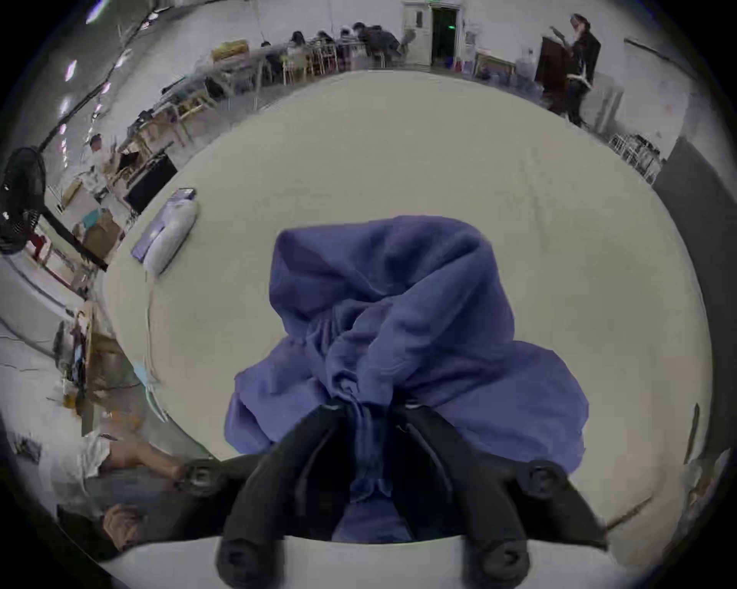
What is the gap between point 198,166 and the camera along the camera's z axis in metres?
0.36

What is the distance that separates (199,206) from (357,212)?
285mm

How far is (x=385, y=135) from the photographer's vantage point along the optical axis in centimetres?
31.4

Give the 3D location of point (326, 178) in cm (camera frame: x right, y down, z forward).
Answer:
(-5.7, -15.7, 26.4)

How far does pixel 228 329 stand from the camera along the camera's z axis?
187mm

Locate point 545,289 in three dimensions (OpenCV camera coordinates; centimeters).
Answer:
(18.1, -0.6, 17.7)

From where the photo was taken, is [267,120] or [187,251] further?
[267,120]

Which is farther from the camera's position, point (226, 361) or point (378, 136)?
point (378, 136)

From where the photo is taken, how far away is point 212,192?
0.29 m

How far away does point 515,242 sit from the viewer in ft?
0.67

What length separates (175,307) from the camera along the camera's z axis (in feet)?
0.65

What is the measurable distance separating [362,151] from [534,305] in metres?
0.31

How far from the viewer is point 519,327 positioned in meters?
0.16

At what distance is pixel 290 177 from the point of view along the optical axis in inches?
10.78

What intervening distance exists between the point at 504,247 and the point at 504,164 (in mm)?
194

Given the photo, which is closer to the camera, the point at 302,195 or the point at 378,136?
the point at 302,195

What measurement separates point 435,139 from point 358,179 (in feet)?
0.59
